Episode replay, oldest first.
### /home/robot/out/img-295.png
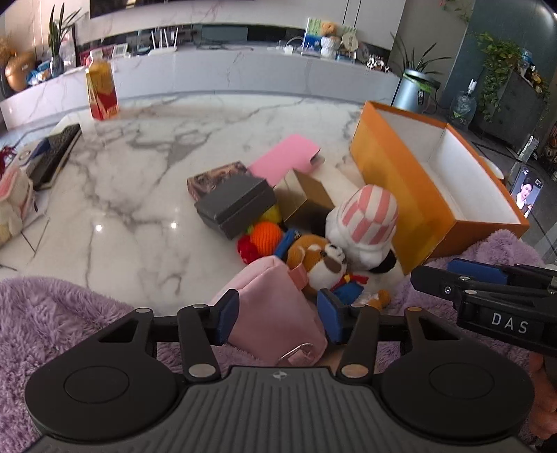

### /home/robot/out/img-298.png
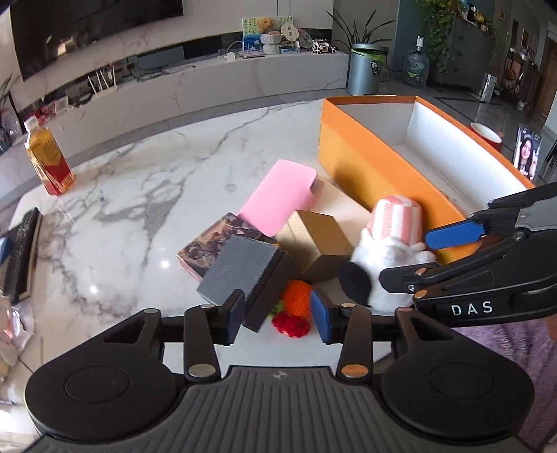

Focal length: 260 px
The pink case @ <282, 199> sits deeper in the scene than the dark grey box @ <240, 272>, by 9.7 cm.
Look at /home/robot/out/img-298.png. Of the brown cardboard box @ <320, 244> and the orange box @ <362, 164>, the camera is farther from the orange box.
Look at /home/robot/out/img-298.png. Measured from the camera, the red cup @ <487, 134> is 40.6 cm away.
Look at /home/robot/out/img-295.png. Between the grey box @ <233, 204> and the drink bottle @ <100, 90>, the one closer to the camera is the grey box.
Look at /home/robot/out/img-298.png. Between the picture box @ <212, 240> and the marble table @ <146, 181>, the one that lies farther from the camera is the marble table.
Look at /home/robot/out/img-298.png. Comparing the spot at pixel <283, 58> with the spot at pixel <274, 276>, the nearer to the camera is the spot at pixel <274, 276>.
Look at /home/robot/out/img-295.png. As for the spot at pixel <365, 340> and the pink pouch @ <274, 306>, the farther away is the pink pouch @ <274, 306>.
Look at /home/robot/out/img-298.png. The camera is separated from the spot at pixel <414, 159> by 45.2 cm.
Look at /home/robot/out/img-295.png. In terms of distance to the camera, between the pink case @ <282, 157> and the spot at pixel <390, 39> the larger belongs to the spot at pixel <390, 39>.
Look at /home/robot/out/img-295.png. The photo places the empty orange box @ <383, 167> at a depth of 37.8 cm.
